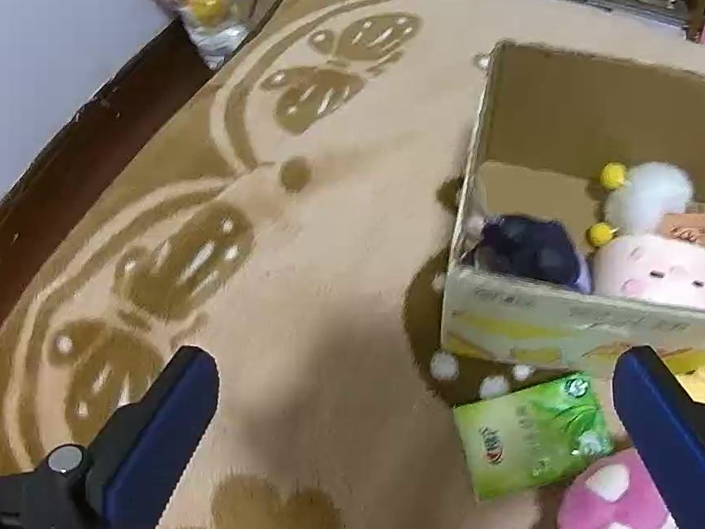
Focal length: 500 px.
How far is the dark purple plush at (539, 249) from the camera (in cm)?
21.0
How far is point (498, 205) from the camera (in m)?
0.329
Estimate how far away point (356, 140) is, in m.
0.371
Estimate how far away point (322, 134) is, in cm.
37.1
